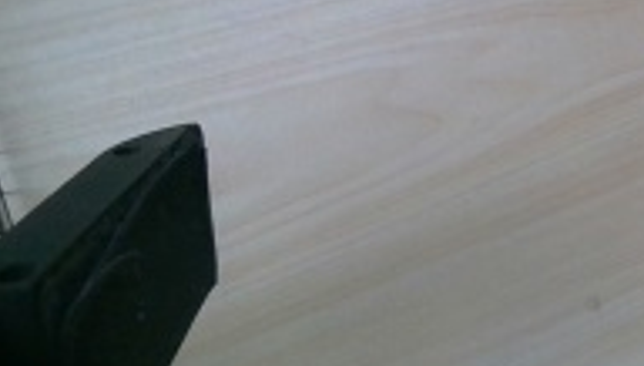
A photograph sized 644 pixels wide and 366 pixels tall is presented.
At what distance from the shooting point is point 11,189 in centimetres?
24.1

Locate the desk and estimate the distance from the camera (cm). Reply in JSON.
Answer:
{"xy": [531, 15], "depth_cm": 27.2}

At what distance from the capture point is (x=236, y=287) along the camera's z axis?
25.1cm

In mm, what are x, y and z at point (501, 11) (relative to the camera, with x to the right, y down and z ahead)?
(69, -66, 270)

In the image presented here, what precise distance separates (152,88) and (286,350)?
0.10m

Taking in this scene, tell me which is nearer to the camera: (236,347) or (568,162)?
(236,347)

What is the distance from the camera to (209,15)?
25.1 centimetres

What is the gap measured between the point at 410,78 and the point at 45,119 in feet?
0.40

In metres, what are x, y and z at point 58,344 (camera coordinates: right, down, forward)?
(-0.022, 0.014, 0.068)

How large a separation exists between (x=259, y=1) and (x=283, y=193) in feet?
0.22

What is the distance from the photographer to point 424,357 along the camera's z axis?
261 mm

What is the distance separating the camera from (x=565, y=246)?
10.72 inches

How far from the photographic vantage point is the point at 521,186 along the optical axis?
0.27 meters

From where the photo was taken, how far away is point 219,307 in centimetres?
25.0

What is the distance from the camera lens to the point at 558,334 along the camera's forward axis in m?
0.27

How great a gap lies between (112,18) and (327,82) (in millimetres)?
73

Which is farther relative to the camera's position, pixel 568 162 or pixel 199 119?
pixel 568 162
